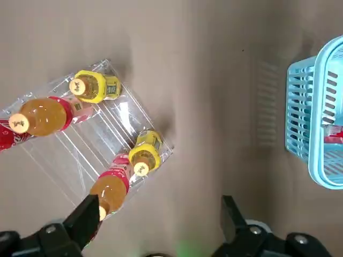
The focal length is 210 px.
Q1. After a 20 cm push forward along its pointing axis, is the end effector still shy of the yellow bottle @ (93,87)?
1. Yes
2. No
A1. 1

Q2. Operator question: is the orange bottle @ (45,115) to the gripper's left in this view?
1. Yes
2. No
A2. 1

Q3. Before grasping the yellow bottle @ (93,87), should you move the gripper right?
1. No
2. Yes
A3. 1

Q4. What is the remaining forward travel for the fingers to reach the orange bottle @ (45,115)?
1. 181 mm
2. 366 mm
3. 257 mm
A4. 1

